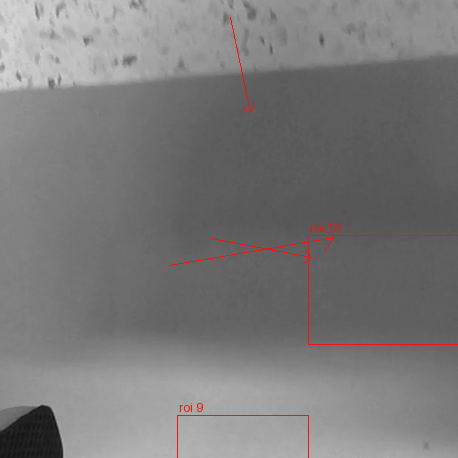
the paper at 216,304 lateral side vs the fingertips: left
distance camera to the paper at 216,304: 116 mm
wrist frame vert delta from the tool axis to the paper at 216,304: up by 8 mm
